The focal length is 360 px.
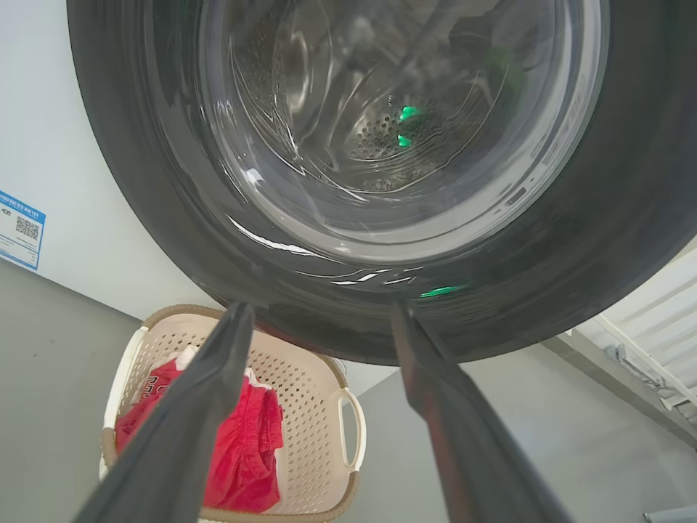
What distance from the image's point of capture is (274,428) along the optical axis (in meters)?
0.399

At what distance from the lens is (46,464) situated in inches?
12.48

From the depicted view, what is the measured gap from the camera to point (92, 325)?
41.8cm

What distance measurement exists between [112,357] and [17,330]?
104 mm

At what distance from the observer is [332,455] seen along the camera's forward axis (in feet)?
1.482

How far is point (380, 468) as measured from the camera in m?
0.601

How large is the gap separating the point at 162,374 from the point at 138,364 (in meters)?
0.037

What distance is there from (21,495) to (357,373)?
1.324 feet

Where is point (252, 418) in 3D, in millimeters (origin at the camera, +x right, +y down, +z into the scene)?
(-100, 162, 365)

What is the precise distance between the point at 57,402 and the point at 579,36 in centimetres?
59.3

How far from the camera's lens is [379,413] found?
26.78 inches

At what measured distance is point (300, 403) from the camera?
1.715 ft

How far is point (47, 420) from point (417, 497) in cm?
55.8

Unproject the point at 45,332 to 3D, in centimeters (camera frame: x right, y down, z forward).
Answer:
(-34.9, 8.2, 37.7)

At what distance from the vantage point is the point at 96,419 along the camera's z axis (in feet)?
1.202

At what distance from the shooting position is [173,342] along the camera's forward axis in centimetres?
40.8

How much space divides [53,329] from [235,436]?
0.833 ft

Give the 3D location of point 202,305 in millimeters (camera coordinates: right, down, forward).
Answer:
(-183, 54, 432)
